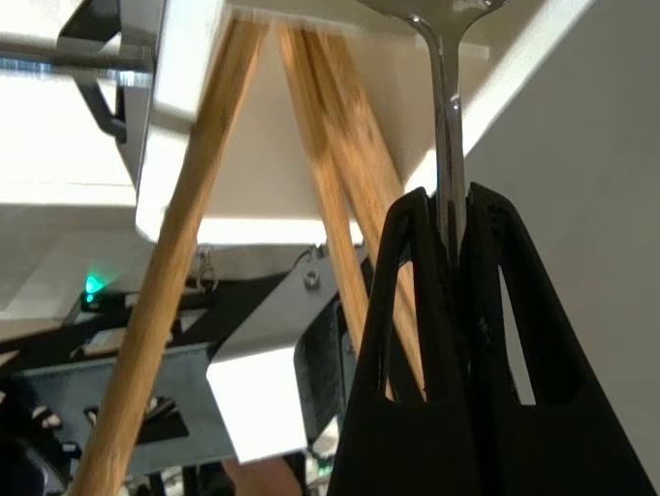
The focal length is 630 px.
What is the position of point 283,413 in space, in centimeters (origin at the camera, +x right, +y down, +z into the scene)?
(-3.1, 11.5, 44.4)

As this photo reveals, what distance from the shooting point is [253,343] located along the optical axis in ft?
1.28

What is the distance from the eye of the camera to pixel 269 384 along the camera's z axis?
41.4cm

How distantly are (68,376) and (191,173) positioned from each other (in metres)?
0.29

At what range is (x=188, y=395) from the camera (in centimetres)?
41.9

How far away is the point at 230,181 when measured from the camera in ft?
0.61

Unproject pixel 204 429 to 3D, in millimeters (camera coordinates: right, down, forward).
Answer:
(-87, 126, 451)

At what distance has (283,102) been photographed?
197 millimetres

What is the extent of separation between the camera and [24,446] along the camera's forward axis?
0.41 m

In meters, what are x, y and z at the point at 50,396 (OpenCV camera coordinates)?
(-0.168, 0.090, 0.401)

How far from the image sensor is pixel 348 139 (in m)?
0.18

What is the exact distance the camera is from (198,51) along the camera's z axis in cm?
11.9

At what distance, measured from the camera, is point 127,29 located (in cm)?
57.4
